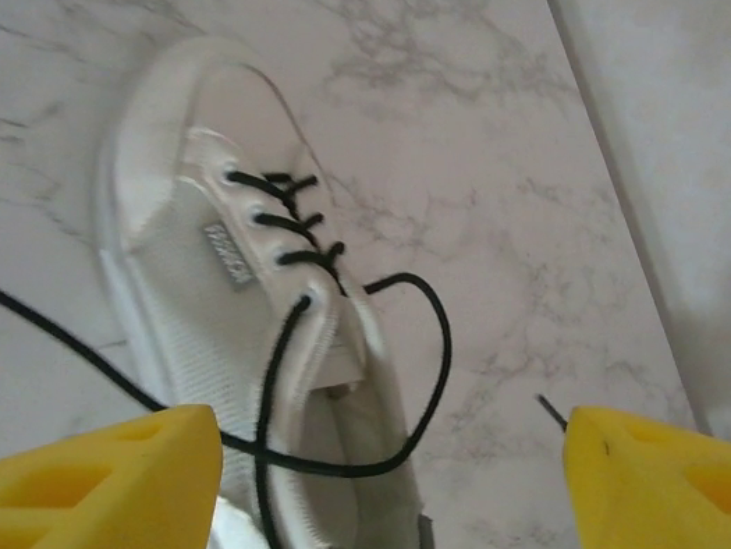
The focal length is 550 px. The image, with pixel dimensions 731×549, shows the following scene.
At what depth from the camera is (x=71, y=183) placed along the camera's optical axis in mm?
219

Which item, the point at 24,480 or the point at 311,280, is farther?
the point at 311,280

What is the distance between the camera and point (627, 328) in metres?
0.507

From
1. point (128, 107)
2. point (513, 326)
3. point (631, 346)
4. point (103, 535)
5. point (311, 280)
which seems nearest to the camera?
point (103, 535)

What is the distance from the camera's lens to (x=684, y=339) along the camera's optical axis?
60.2 cm

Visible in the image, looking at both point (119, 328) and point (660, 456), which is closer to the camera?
point (660, 456)

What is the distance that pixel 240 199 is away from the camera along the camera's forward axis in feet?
0.662

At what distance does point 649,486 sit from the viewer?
6.5 centimetres

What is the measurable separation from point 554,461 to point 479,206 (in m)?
0.187

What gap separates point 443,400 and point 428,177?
14.9 cm

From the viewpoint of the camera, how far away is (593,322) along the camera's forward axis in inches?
18.34

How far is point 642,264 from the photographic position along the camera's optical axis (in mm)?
608

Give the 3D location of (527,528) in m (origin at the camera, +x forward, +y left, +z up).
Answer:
(0.334, -0.100, -0.157)

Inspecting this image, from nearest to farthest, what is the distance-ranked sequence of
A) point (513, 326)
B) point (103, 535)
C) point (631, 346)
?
point (103, 535)
point (513, 326)
point (631, 346)

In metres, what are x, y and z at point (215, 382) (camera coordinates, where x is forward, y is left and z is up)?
(0.181, 0.049, -0.035)

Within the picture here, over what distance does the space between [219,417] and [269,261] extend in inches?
2.15

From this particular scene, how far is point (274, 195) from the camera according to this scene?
206mm

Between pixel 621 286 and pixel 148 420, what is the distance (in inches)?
20.70

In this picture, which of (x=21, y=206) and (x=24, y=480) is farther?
(x=21, y=206)

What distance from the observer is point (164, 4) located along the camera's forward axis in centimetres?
27.1

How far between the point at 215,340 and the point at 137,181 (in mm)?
66

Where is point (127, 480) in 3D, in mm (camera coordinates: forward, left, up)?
(69, 29, -25)

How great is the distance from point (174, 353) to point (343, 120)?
0.194 meters
